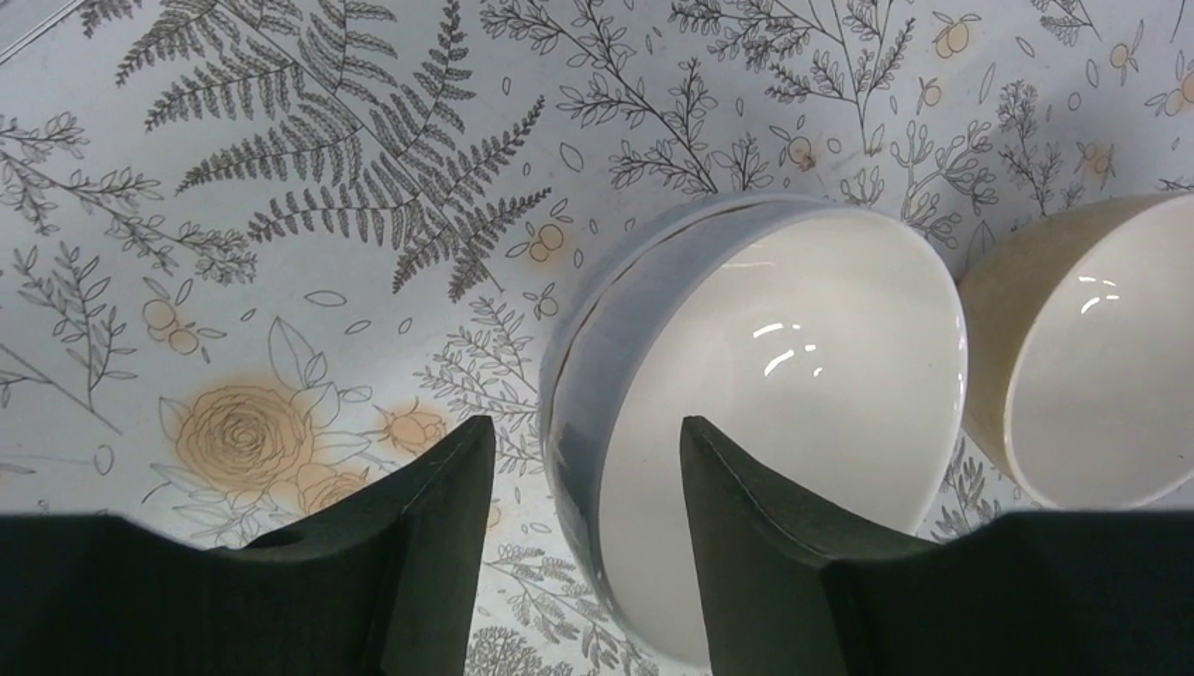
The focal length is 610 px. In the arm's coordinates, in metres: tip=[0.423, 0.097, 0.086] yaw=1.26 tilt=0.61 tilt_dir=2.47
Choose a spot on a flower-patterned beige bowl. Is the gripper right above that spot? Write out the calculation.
Flower-patterned beige bowl: at (1046, 275)
Spot straight below the gripper: (547, 342)
Gap right in the image ≈ 0.151 m
Gap up in the image ≈ 0.028 m
Image right, in the arm's axes = (cos(yaw), sin(yaw)) = (cos(1.26), sin(1.26)) = (0.306, 0.952)
Image up, in the arm's axes = (-sin(yaw), cos(yaw)) = (-0.952, 0.306)
Move = gap right · image right + gap up · image up = 0.151 · (0.306, 0.952) + 0.028 · (-0.952, 0.306) = (0.020, 0.152) m
New position = tip + move = (0.423, 0.097) + (0.020, 0.152) = (0.443, 0.249) m
Length of the move = √(0.020² + 0.152²) = 0.153 m
Lined up (within 0.02 m)? 0.153 ≥ 0.02, so no
